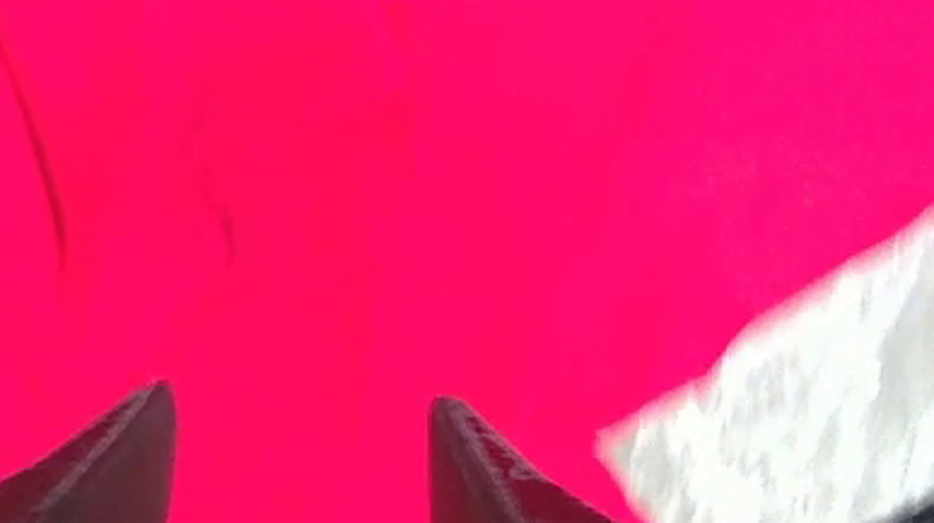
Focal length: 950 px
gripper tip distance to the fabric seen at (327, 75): 6 inches.
